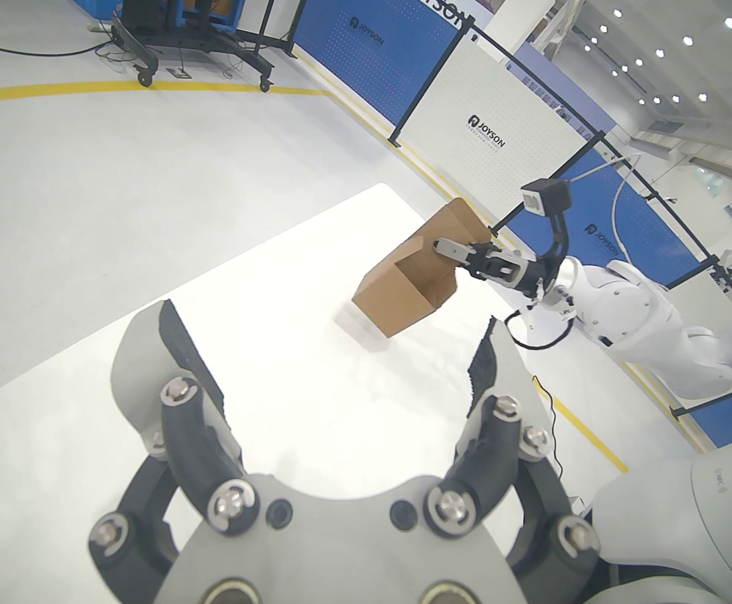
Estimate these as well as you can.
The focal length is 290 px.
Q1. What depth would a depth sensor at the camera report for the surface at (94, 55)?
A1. roughly 1.39 metres

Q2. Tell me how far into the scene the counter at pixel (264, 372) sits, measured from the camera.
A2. roughly 0.33 metres

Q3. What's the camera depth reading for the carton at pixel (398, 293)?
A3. roughly 0.40 metres

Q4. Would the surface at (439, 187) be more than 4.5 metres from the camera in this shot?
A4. no

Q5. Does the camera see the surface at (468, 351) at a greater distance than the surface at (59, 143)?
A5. no

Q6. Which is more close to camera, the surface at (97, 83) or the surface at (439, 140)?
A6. the surface at (97, 83)

